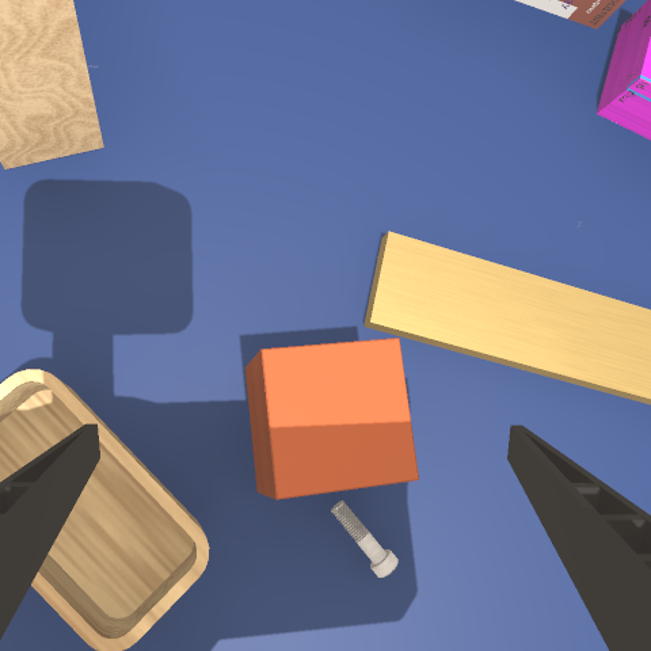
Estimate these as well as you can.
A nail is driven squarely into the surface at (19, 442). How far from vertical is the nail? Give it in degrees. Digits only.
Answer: 0
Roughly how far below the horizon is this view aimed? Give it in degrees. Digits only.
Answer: 72
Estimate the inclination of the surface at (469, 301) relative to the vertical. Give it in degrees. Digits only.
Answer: 90
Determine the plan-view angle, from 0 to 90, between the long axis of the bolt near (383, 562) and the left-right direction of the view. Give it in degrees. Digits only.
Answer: 49
